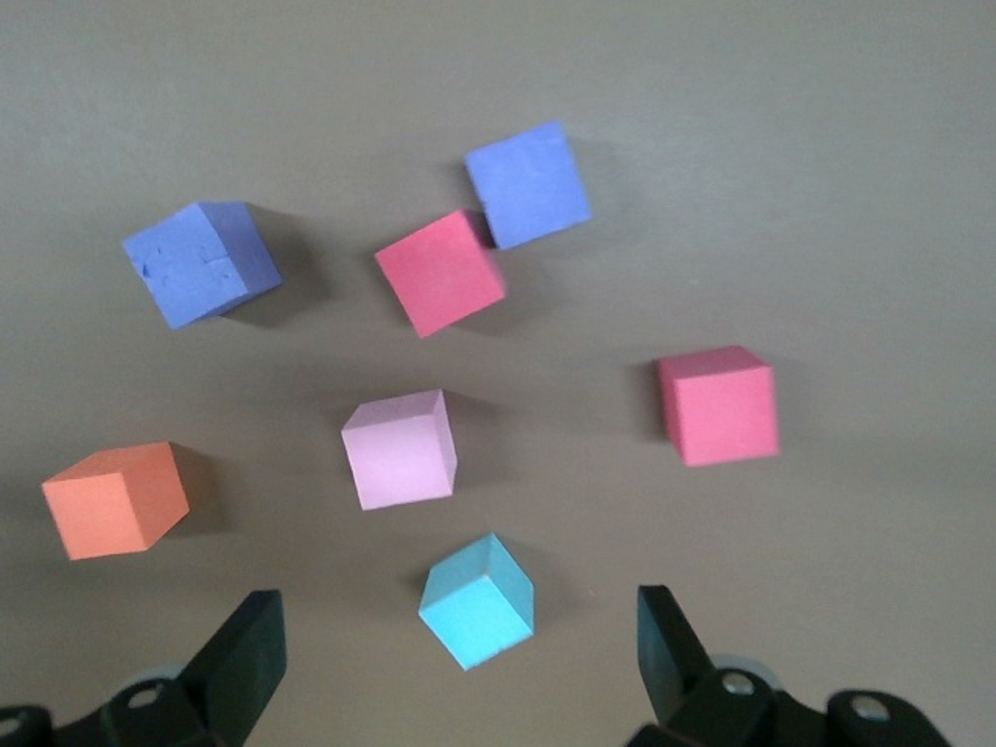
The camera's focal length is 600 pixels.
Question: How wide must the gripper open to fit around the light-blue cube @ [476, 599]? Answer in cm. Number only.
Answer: 8.2

